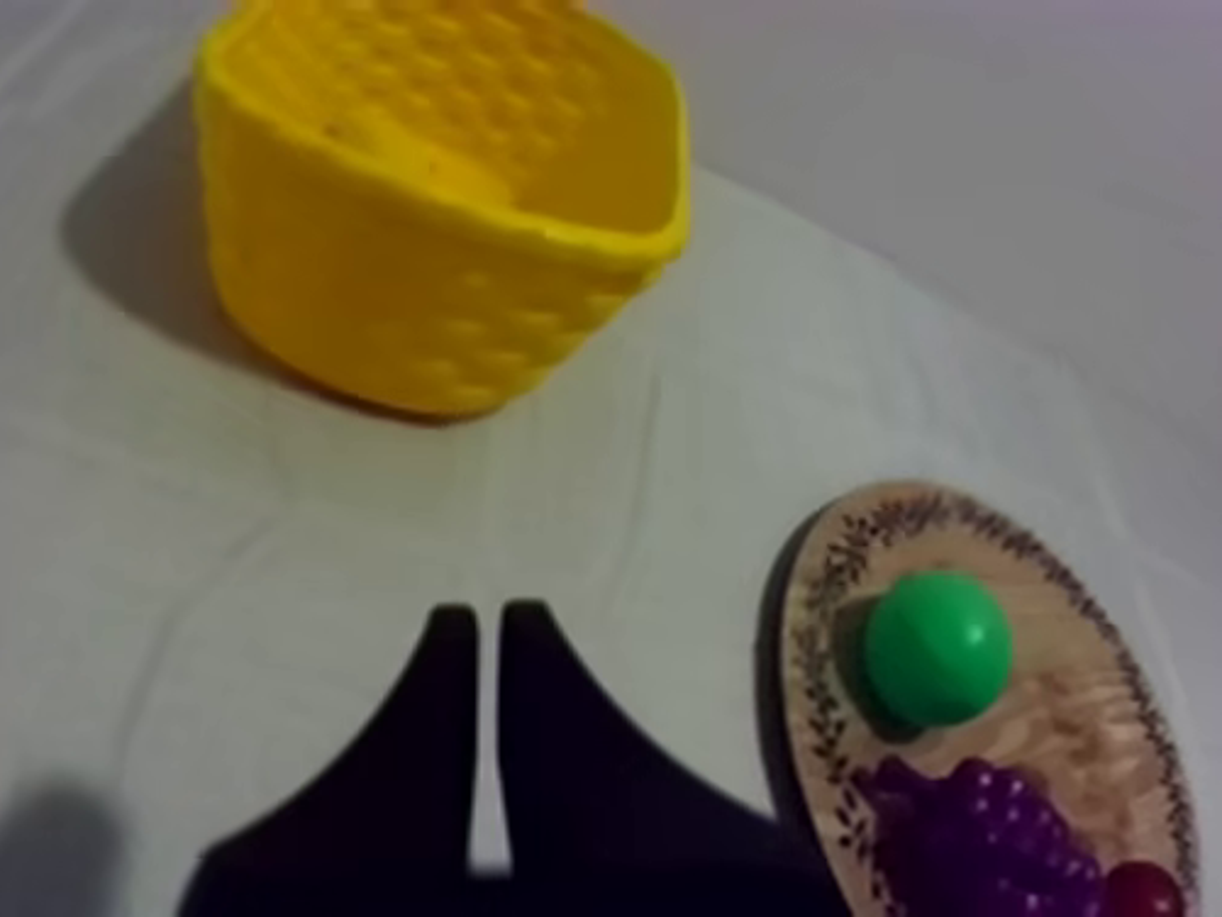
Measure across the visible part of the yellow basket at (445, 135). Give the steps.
Physical size ≈ 18.1 cm
Opposite edges: (206, 207), (686, 207)
Apparent size = 686 - 206 = 480 px
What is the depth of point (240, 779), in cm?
26.0
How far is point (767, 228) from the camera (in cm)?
64.9
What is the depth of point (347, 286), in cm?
32.6
